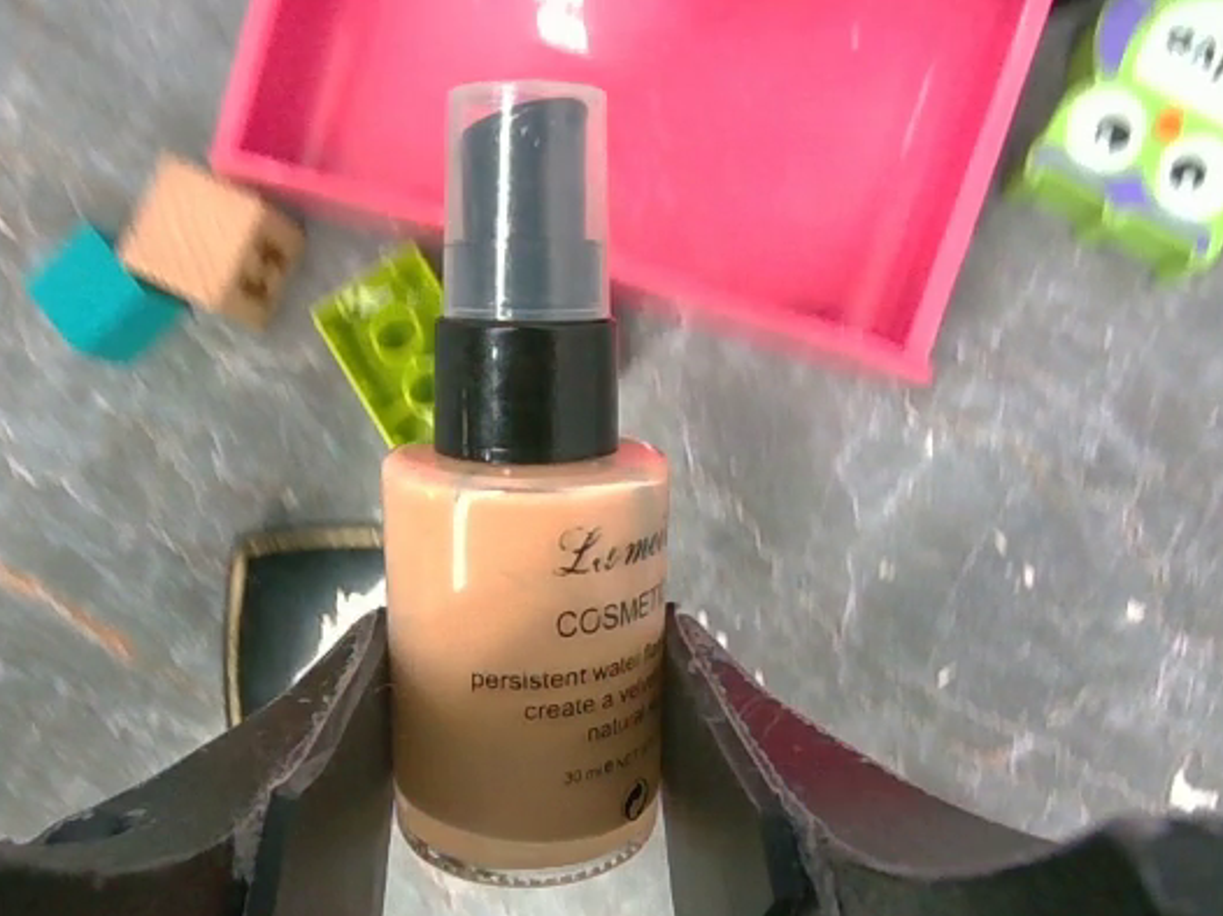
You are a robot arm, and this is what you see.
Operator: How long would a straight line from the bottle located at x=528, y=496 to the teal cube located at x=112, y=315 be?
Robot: 0.186m
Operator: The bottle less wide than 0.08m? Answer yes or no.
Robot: yes
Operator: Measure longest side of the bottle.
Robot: 0.095m
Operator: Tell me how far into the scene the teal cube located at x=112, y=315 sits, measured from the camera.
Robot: 0.256m
